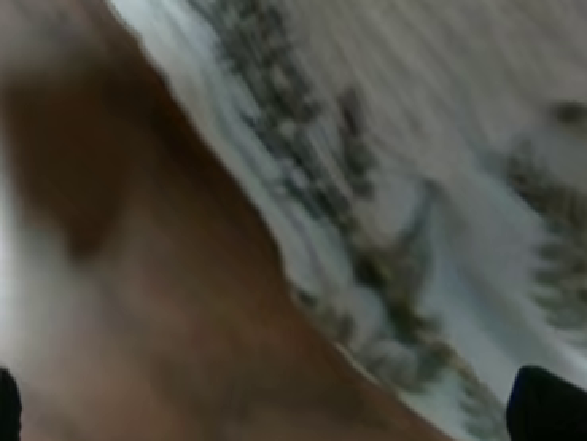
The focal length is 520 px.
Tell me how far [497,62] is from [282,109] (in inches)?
1.58

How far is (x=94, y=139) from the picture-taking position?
10.4 centimetres

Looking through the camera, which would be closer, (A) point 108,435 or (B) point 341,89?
(B) point 341,89

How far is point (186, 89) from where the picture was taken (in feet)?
0.32

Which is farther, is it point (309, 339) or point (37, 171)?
point (309, 339)

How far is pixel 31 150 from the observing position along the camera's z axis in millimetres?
101

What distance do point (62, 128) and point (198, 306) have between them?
0.05m

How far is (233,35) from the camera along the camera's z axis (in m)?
0.09

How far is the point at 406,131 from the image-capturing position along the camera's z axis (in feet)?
0.33

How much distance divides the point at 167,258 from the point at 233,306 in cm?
2.2

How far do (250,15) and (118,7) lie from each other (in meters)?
0.02

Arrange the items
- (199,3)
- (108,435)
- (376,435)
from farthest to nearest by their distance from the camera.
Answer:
(376,435) > (108,435) > (199,3)

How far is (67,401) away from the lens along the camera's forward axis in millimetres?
130

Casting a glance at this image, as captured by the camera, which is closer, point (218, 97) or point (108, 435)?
point (218, 97)

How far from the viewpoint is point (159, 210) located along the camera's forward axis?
0.12m

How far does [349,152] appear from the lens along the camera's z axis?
0.10 meters

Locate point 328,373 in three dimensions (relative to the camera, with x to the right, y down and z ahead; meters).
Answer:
(0.010, 0.044, 0.151)

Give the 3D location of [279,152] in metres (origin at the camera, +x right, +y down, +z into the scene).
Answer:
(-0.003, -0.014, 0.104)

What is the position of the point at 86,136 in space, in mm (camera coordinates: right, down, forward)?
(-43, -17, 103)

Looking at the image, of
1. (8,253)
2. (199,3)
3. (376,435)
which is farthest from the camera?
(376,435)

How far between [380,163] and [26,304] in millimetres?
86

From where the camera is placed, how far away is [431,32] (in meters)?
0.09

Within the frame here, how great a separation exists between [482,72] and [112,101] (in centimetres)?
7.1
